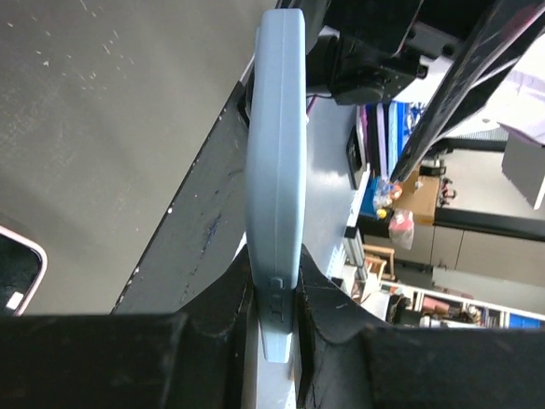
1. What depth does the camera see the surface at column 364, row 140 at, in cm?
About 75.1 cm.
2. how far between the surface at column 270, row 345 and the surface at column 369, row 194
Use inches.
~114.1 in
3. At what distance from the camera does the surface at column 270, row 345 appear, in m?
I'd estimate 0.116 m.
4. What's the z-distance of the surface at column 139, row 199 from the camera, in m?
It's 0.266 m away.
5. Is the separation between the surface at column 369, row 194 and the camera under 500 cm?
yep
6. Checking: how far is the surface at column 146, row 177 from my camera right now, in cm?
Depth: 26.9 cm.
